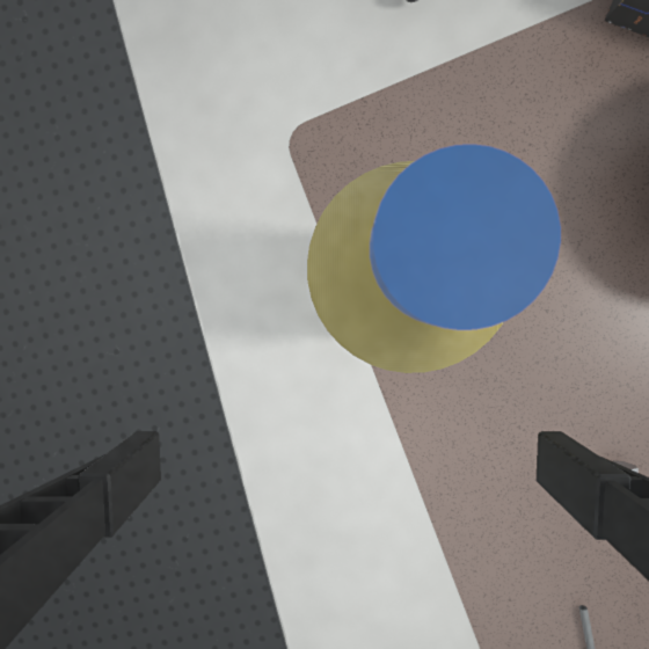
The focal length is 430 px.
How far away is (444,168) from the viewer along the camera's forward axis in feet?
0.230

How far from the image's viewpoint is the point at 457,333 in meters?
0.105

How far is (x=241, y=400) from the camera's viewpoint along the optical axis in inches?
11.11

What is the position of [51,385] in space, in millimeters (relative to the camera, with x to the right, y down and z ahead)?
(-662, 148, 1053)

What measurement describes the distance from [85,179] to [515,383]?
1.084 metres

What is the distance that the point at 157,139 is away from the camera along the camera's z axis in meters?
0.277

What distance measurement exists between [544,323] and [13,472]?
126.1 centimetres

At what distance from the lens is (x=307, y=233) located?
10.80 inches

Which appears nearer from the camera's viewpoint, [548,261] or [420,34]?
[548,261]

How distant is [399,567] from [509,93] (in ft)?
0.999

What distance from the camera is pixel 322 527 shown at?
28.3 centimetres

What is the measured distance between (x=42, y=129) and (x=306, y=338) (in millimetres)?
1096

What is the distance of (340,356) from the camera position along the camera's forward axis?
0.277 meters

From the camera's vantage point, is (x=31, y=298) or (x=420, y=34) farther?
(x=31, y=298)

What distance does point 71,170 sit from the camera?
40.31 inches

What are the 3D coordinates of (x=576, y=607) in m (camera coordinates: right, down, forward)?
(0.160, 0.180, 0.276)

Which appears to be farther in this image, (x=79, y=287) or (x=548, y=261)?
(x=79, y=287)

